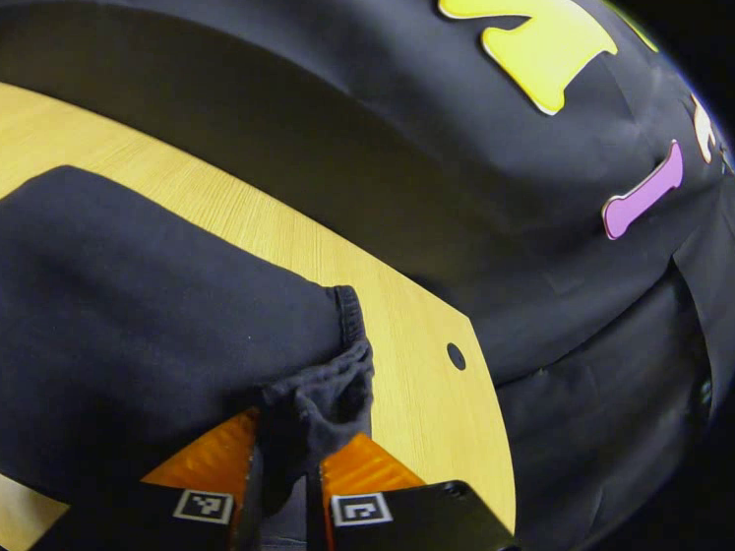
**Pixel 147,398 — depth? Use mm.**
Looks like 113 millimetres.

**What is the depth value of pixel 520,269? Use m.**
Its depth is about 0.531 metres.

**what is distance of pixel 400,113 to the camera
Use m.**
Looks like 0.300 metres.

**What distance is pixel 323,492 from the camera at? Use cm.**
Somewhere near 7.6 centimetres.

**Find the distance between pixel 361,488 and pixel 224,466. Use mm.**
About 47 millimetres, straight-line.

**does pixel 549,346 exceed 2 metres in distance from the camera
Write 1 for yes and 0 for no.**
0

